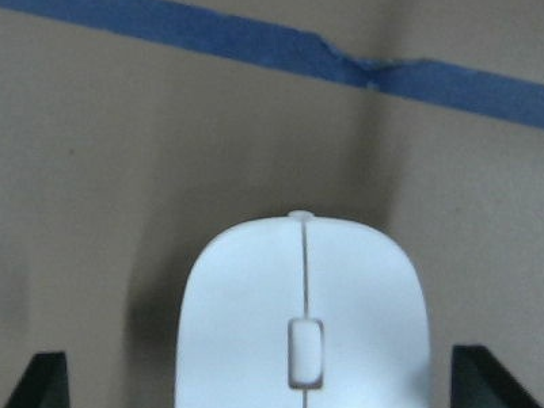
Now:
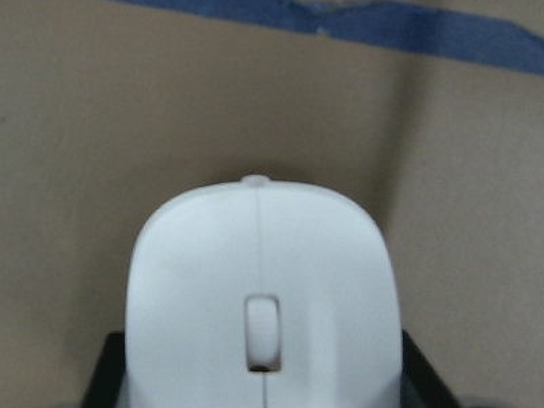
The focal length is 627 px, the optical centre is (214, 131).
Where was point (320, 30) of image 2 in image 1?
[370, 84]
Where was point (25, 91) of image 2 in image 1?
[93, 126]
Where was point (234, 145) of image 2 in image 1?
[283, 185]
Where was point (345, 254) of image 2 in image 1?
[387, 292]
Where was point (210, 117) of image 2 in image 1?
[264, 158]
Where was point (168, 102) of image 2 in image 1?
[226, 143]
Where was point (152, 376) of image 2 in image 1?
[204, 398]
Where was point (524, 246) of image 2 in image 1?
out of view
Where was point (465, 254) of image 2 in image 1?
[491, 295]
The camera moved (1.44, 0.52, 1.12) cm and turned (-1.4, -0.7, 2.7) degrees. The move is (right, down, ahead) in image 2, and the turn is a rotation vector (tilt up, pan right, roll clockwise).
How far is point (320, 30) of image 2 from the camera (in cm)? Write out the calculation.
Match in image 1: (370, 84)
Lens distortion: small
With the camera's turn undone = (370, 84) rotated by (1.4, 0.7, -2.7) degrees = (376, 61)
Shift in x = 376 - 320 = 56 px
Pixels from centre = 376 - 214 = 162 px
Depth = (focal length · move right - pixels from centre · move ahead) / shift = (627 · 1.44 - 162 · 1.12) / 56 = (902.88 - 181.44) / 56 = 721.44 / 56 = 12.9 cm
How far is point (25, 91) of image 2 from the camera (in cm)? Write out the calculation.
Match in image 1: (93, 126)
Lens distortion: small
With the camera's turn undone = (93, 126) rotated by (1.4, 0.7, -2.7) degrees = (100, 116)
Shift in x = 100 - 25 = 75 px
Pixels from centre = 100 - 214 = -114 px
Depth = (focal length · move right - pixels from centre · move ahead) / shift = (627 · 1.44 - (-114) · 1.12) / 75 = (902.88 - (-127.68)) / 75 = 1030.56 / 75 = 13.7 cm
